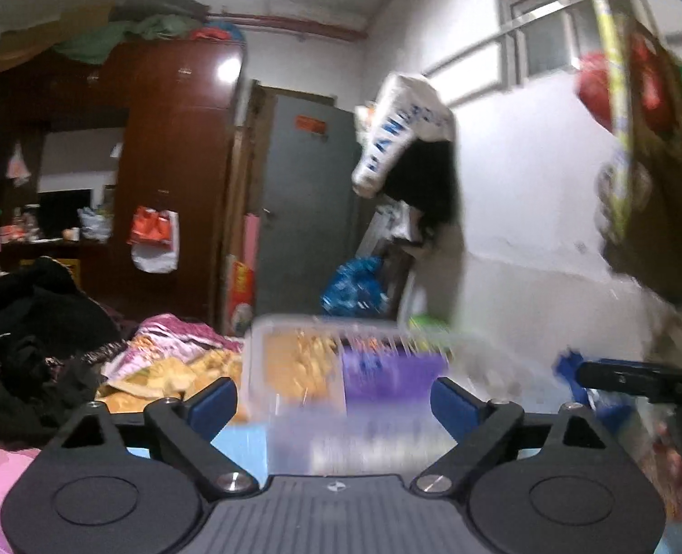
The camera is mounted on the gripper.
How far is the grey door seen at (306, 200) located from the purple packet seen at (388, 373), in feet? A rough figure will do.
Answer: About 8 ft
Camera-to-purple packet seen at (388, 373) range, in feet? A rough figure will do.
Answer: About 1 ft
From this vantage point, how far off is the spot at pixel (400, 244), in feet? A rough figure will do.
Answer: About 5 ft
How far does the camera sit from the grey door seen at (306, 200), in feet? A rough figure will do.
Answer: About 9 ft
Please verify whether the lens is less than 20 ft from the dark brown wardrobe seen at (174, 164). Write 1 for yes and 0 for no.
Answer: 1
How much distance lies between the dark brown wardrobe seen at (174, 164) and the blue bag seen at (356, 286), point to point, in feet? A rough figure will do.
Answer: About 5 ft
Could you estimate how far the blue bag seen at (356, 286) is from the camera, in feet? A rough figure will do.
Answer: About 6 ft
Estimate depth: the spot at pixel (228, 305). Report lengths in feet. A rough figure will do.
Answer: About 8 ft
